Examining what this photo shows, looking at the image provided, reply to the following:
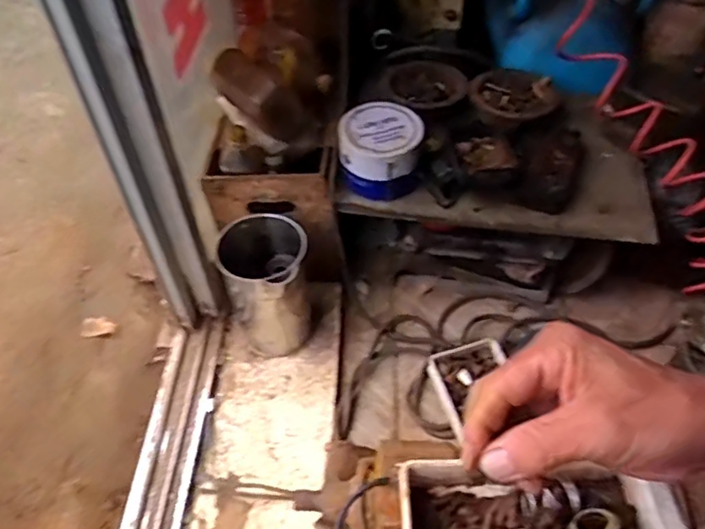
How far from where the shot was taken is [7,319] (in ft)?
3.11

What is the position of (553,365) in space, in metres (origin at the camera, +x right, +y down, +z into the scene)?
(0.102, 0.052, 0.296)

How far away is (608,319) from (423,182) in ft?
1.35

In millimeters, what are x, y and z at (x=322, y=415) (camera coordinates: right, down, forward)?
(-46, 230, 888)

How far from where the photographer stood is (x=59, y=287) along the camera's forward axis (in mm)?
999

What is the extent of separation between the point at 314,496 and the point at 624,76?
0.81 meters

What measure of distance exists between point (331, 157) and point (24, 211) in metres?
0.65

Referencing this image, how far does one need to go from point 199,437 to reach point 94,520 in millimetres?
169

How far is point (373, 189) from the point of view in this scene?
89.2 cm

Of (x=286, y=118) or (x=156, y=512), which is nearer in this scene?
(x=156, y=512)

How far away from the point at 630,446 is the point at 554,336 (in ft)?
0.20

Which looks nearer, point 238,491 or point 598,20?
point 238,491

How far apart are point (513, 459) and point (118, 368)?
2.636ft

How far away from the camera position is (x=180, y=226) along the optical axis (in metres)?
0.83

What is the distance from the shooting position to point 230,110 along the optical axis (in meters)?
0.97

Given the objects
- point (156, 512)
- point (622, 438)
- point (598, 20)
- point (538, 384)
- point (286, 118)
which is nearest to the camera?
point (622, 438)

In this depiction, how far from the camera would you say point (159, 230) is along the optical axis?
2.666ft

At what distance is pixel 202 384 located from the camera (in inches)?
35.95

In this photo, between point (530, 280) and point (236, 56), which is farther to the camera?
point (530, 280)

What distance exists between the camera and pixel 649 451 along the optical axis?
271 millimetres

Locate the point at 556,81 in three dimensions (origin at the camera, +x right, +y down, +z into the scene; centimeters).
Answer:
(38.8, -34.8, 110.4)

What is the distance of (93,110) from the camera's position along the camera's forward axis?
66.0 centimetres

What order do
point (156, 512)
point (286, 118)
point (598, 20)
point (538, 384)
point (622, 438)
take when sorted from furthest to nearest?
point (598, 20) > point (286, 118) > point (156, 512) > point (538, 384) > point (622, 438)
